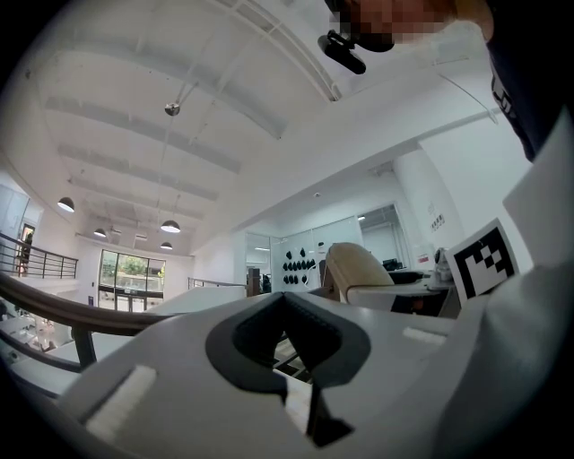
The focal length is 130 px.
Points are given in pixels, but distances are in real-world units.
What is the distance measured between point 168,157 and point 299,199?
10.710ft

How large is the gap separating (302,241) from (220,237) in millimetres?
2463

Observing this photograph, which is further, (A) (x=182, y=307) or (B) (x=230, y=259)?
(B) (x=230, y=259)

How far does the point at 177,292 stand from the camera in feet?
15.818

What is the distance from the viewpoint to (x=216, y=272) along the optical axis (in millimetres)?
3600

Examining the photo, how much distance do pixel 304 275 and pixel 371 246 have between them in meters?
3.203

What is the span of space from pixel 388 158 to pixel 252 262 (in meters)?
3.822

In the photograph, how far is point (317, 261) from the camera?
3566 millimetres

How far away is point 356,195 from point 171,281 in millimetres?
7752

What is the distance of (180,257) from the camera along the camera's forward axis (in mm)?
5337

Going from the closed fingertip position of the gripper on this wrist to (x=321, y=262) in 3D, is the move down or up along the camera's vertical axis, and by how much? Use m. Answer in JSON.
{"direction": "down", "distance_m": 0.310}

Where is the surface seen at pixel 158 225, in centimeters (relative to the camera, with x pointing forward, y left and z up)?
(452.1, 537.3, 7.4)

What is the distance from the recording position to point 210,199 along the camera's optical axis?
155.69 inches

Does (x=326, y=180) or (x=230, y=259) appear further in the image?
(x=230, y=259)

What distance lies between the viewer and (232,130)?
7.353ft

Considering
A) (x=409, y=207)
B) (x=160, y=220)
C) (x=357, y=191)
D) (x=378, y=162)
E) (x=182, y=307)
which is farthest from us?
(x=160, y=220)

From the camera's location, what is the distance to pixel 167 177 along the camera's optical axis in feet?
9.637

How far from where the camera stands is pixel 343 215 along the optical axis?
129.21 inches

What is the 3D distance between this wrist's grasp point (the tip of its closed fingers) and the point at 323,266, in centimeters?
132.6

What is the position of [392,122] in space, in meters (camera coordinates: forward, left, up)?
(0.997, -1.156, 1.128)

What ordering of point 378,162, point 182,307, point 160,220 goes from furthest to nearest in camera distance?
point 160,220, point 182,307, point 378,162

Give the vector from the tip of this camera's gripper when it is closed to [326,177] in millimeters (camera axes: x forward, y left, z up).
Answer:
(1374, -484, 628)

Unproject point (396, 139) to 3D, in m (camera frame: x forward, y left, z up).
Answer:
(0.969, -1.113, 0.874)

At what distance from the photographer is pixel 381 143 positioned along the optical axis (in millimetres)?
1077

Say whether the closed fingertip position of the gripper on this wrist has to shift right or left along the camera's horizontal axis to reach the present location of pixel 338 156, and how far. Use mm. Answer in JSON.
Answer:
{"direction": "right", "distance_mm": 623}

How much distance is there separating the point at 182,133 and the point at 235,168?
1471mm

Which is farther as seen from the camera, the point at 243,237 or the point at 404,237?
the point at 243,237
